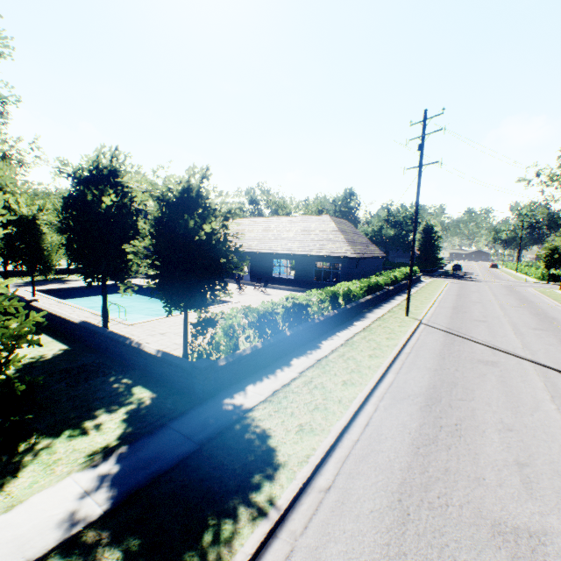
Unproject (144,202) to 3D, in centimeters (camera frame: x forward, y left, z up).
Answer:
(1241, 603, 343)

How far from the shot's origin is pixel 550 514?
14.7ft

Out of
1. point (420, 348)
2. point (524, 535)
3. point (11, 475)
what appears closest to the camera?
point (524, 535)

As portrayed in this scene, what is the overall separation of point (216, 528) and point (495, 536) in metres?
4.05

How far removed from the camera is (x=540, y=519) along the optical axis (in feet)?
14.4

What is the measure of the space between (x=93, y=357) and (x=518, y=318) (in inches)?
933

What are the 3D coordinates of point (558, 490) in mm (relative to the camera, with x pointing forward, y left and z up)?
(4949, -4911, -3704)

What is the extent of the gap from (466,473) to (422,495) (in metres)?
1.20

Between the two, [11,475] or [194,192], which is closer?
[11,475]

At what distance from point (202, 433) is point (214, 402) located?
1.18 m

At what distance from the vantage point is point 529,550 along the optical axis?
3.93m

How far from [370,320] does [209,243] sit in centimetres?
1131

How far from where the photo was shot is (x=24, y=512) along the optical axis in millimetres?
4109

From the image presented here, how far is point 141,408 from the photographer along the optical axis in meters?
6.93

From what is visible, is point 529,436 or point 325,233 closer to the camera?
point 529,436

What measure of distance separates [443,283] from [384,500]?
124ft

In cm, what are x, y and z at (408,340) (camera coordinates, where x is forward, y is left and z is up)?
(1305, -594, -279)

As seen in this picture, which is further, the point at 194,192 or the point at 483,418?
the point at 194,192

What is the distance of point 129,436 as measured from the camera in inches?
229

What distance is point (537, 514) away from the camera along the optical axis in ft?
14.6

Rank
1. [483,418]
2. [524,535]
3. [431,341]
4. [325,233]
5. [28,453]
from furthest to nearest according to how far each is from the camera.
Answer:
[325,233]
[431,341]
[483,418]
[28,453]
[524,535]

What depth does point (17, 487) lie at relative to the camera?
15.1 feet

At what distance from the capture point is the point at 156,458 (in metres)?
5.21
